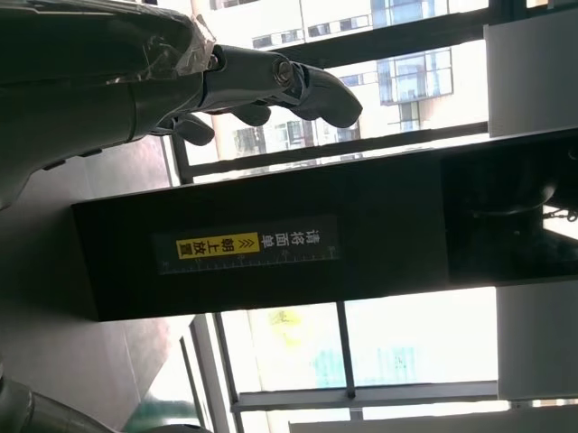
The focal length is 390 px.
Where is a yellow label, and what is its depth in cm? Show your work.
Location: (256, 248)
Opposite edges: (177, 250), (258, 242)
Size in the image = √((258 − 177)² + (250 − 242)²) = 81 px
True size ≈ 8.2 cm
Depth = focal length × true size / size in the image = 390 × 8.2 / 81 = 39.5 cm
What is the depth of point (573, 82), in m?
1.437
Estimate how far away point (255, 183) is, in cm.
36.9
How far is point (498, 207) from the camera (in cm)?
33.6
